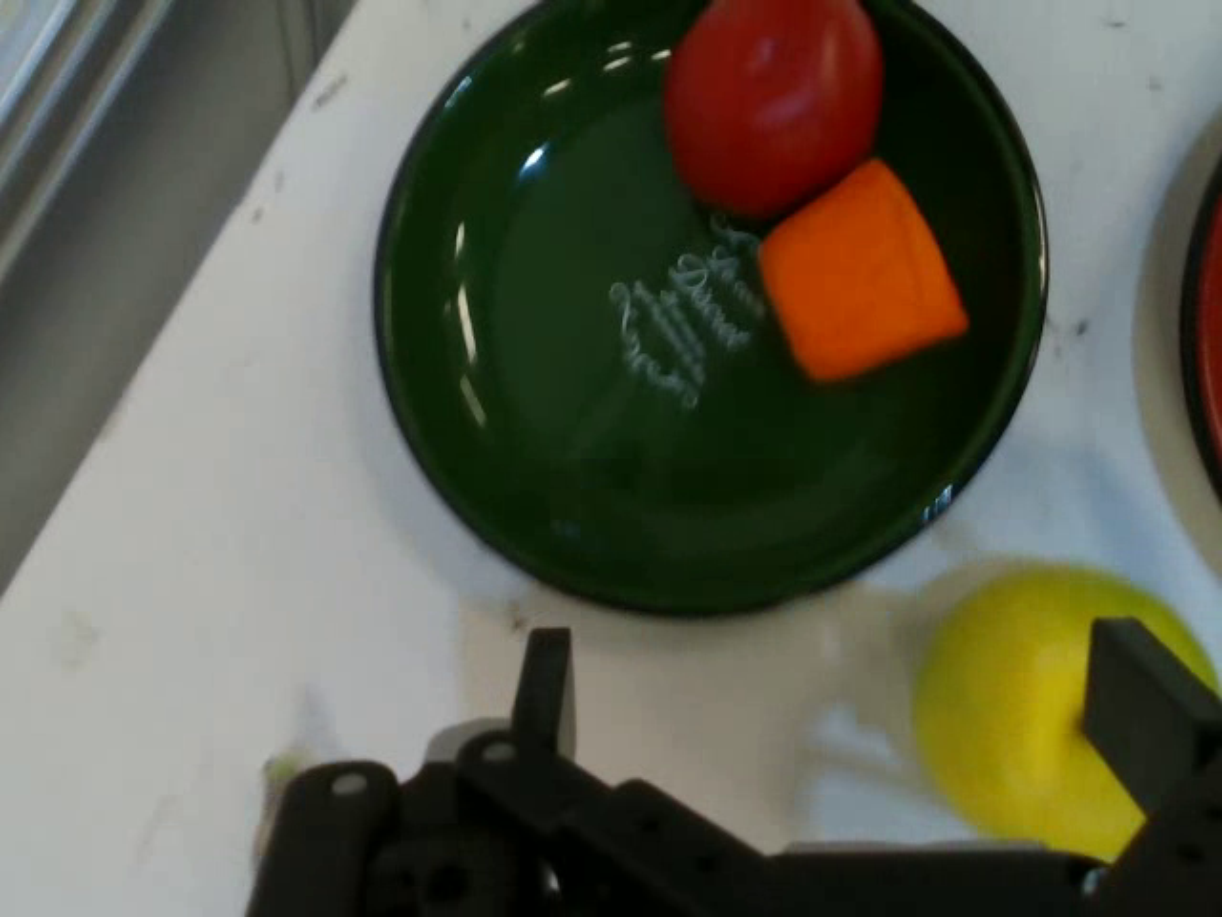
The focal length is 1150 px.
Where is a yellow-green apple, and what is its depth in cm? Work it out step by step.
Location: (1003, 709)
Edge pixels: (979, 831), (1118, 581)
Apparent size = √((1118 − 979)² + (831 − 581)²) = 286 px
True size ≈ 7.8 cm
Depth = focal length × true size ÷ apparent size = 1150 × 7.8 ÷ 286 = 31.4 cm
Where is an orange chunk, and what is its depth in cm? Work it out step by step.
Location: (863, 274)
Edge pixels: (821, 197), (892, 362)
Apparent size = √((892 − 821)² + (362 − 197)²) = 180 px
True size ≈ 5.5 cm
Depth = focal length × true size ÷ apparent size = 1150 × 5.5 ÷ 180 = 35.1 cm
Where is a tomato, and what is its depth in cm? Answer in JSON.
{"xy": [774, 98], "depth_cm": 34.7}
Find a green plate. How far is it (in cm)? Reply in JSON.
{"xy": [556, 383], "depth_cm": 42.1}
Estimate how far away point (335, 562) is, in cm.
43.4
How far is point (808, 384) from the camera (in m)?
0.399
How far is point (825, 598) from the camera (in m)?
0.393
